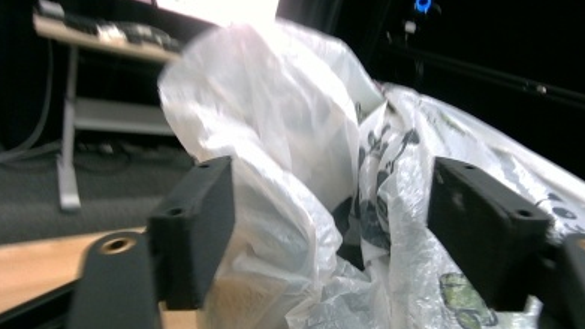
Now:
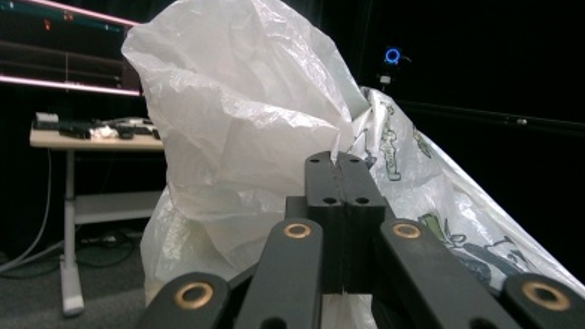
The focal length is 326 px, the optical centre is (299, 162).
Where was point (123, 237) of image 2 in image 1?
[120, 148]
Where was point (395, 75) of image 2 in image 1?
[422, 24]
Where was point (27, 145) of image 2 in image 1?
[30, 33]
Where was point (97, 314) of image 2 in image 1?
[93, 214]
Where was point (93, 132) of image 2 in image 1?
[100, 29]
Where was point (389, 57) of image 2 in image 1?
[420, 3]
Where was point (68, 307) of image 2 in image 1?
[65, 203]
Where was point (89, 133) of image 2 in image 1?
[96, 30]
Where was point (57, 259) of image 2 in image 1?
[53, 157]
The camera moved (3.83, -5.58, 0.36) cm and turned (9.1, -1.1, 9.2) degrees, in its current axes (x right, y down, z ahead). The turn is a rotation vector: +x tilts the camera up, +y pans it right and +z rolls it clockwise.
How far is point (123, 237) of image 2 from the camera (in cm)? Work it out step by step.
Same point in image 1: (120, 148)
Lens distortion: small
Corrected for the turn = (120, 148) rotated by (-9.1, 1.1, -9.2) degrees = (130, 228)
Parallax in y = 228 - 237 = -9 px, too small to triangulate
Estimated depth: about 196.9 cm
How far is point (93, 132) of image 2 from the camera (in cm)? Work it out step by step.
Same point in image 1: (100, 29)
Lens distortion: small
Corrected for the turn = (100, 29) rotated by (-9.1, 1.1, -9.2) degrees = (103, 118)
Parallax in y = 118 - 132 = -14 px
Pixels from centre = 118 - 162 = -44 px
Depth = (focal length * move down - pixels from centre * move ahead) / parallax = (326 * (-5.58) - (-44) * 0.36) / (-14) = (-1819.08 - (-15.84)) / (-14) = -1803.24 / (-14) = 128.8 cm
